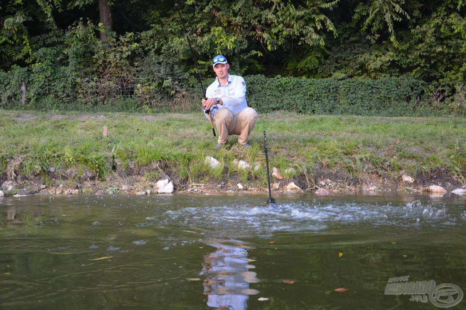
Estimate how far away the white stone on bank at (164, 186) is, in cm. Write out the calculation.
Endpoints: (156, 185), (173, 185)
True size ≈ 24.5 cm
Size in the image = 173 - 156 = 17 px
Focal length ≈ 390 px
Depth = focal length · true size / size in the image = 390 · 24.5 / 17 = 562.1 cm
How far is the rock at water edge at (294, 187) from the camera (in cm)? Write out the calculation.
Endpoints: (283, 191), (303, 191)
True size ≈ 29.4 cm
Size in the image = 303 - 283 = 20 px
Depth = focal length · true size / size in the image = 390 · 29.4 / 20 = 573.3 cm
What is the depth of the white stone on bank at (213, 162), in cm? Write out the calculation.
Endpoints: (206, 156), (218, 165)
True size ≈ 24.1 cm
Size in the image = √((218 - 206)² + (165 - 156)²) = 15 px
Depth = focal length · true size / size in the image = 390 · 24.1 / 15 = 626.6 cm
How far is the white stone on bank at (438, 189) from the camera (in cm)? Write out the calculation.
Endpoints: (428, 189), (446, 190)
True size ≈ 27.0 cm
Size in the image = √((446 - 428)² + (190 - 189)²) = 18 px
Depth = focal length · true size / size in the image = 390 · 27.0 / 18 = 585.0 cm
